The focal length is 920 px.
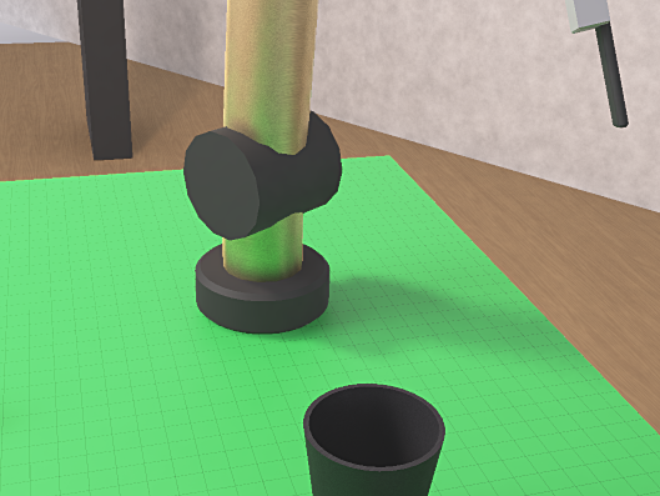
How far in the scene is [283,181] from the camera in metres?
0.653

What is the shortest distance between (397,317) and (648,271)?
2019 mm

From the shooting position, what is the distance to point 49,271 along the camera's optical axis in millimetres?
774

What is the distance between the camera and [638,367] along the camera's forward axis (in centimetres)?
212.1

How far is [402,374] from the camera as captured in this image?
0.656 metres

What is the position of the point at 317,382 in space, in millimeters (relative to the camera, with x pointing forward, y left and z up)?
(643, 9, -94)

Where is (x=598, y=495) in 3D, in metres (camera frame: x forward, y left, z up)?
(0.548, -0.160, -0.148)

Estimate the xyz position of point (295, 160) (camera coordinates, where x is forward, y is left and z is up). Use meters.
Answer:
(0.660, 0.025, 0.063)

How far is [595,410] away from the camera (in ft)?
2.053

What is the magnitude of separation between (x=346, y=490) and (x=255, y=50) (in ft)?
1.010

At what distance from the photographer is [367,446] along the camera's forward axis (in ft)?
1.675

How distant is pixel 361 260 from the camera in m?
0.815

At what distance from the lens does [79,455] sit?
0.564 metres

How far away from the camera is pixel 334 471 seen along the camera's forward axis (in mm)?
446

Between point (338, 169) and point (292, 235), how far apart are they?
6.1 centimetres
